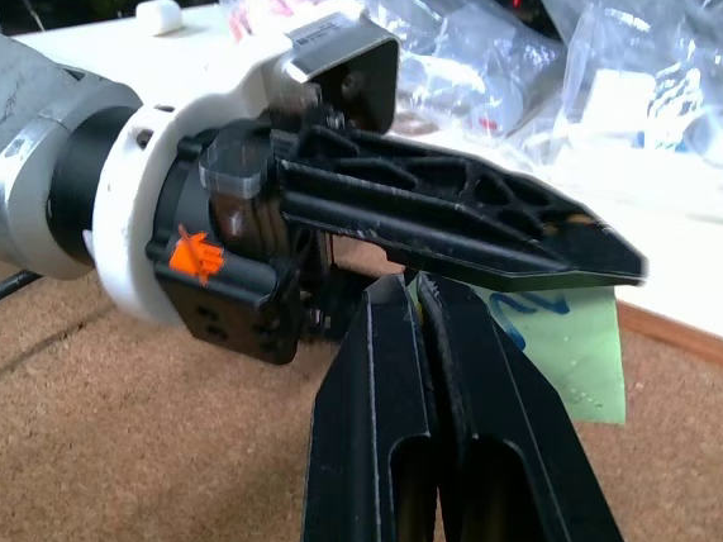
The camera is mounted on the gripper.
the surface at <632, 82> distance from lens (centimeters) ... 36
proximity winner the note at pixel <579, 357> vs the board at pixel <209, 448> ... note
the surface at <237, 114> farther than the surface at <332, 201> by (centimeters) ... 2
